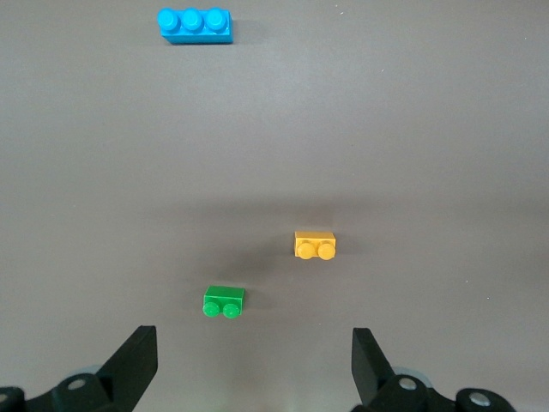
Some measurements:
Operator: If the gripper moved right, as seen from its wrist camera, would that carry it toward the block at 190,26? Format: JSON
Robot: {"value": "no"}
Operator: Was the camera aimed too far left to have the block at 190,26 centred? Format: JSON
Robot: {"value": "no"}
